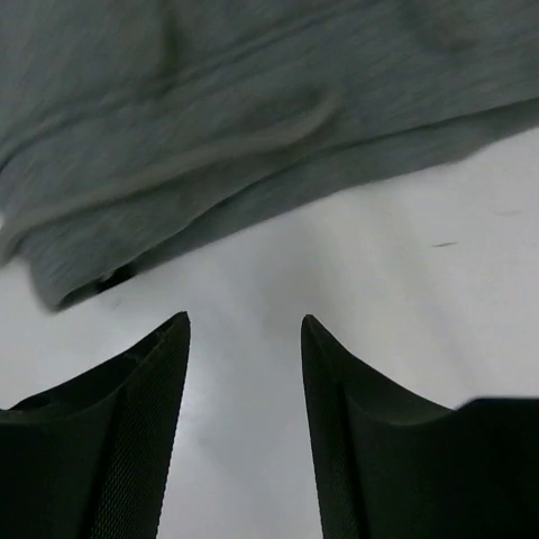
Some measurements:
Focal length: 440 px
Operator: Should you shift left or right to be lined up with the grey fabric @ column 55, row 98?
Robot: left
Operator: How deep is the grey fabric @ column 55, row 98 relative to the fingertips, in the gripper's pointing direction, in centimetres?
Robot: 7.5
